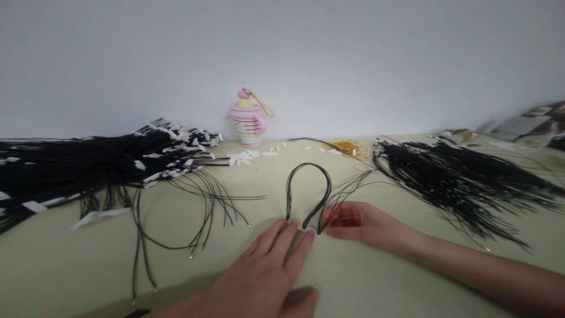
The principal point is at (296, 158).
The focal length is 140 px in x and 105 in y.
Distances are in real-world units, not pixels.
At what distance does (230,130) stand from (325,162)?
0.381 meters

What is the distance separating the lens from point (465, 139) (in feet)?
2.205

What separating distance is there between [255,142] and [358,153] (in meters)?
0.360

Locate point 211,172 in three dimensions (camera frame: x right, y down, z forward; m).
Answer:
(-0.211, 0.047, 0.345)

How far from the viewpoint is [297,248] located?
18.3 centimetres

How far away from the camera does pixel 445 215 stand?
0.269 meters

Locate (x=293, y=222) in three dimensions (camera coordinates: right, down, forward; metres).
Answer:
(-0.007, 0.136, 0.222)

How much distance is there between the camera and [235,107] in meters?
0.395

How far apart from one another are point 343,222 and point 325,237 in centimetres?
4.2

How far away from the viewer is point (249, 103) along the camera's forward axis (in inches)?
15.92

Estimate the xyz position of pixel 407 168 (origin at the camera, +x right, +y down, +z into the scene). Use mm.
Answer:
(317, 40, 405)

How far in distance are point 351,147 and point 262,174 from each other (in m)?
0.368

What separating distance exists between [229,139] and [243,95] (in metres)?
0.233

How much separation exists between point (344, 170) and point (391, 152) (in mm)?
221

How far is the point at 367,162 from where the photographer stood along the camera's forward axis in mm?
437

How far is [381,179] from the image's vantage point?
358mm

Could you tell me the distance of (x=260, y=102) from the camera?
0.401 m

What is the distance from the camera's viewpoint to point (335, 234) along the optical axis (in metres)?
0.186
